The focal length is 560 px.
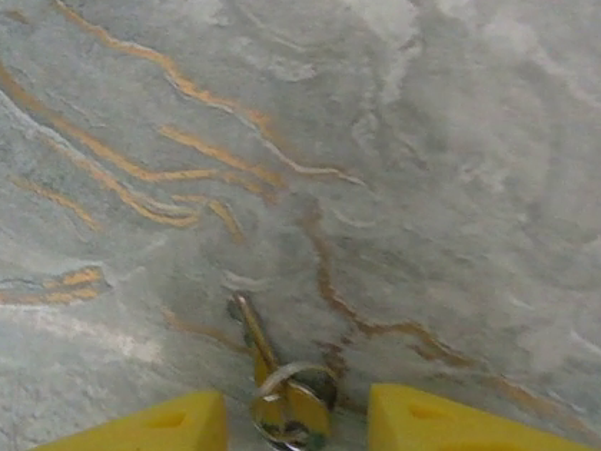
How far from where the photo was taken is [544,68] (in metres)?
0.084

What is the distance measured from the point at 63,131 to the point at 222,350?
0.151 feet

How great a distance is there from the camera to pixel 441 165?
0.289 ft

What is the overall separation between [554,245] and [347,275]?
0.109ft

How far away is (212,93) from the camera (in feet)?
0.292

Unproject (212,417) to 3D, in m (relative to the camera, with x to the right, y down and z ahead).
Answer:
(-0.013, 0.029, 0.085)

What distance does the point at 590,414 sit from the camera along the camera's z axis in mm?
94

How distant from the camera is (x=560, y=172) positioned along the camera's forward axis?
0.087 meters

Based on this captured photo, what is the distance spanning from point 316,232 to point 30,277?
0.051 metres

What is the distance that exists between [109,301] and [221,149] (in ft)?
0.110

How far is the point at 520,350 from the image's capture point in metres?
0.093

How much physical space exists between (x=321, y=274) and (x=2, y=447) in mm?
70

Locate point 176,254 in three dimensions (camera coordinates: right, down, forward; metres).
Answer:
(-0.021, 0.005, 0.095)

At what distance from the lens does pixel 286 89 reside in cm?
8.8

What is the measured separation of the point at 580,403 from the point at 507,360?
0.014 m

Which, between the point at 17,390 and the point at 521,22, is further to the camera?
the point at 17,390

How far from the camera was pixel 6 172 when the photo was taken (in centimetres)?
9.5

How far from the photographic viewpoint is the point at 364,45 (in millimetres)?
85

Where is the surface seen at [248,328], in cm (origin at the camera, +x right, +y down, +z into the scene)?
(-0.9, 1.8, 9.6)
